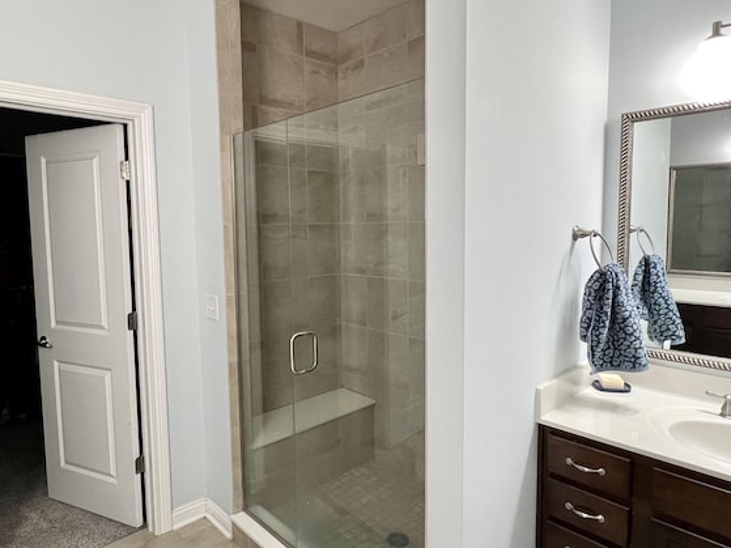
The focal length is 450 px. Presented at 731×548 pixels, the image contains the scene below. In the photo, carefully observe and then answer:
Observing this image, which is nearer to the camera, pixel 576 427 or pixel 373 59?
pixel 576 427

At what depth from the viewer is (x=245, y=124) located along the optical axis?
250 centimetres

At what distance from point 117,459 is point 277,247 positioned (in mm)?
1394

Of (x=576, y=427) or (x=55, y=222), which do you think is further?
(x=55, y=222)

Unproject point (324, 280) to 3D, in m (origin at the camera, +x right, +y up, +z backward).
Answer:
(-0.20, -0.03, -2.22)

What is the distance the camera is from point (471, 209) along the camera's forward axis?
1308 millimetres

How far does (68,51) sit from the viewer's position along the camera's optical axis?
189 cm

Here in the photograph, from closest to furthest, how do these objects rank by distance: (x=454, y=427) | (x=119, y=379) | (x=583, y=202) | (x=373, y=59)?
(x=454, y=427)
(x=583, y=202)
(x=119, y=379)
(x=373, y=59)

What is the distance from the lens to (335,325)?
224 centimetres

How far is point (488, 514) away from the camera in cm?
148

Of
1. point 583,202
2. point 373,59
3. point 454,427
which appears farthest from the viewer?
point 373,59

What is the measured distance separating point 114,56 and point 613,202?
234cm

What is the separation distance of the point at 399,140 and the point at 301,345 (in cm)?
110

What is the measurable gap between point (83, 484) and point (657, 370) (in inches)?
115

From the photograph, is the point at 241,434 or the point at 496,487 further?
the point at 241,434

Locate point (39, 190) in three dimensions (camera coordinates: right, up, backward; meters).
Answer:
(-1.75, 0.45, -2.35)

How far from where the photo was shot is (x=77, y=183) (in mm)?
2242

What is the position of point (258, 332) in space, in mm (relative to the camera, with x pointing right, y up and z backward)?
(-552, -301, -2306)

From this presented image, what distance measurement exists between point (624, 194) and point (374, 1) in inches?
66.1

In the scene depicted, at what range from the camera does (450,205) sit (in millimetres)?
1322

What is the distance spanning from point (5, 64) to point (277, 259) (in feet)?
4.49

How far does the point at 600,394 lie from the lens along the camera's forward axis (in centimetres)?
191

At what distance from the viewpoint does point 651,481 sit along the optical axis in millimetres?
1451
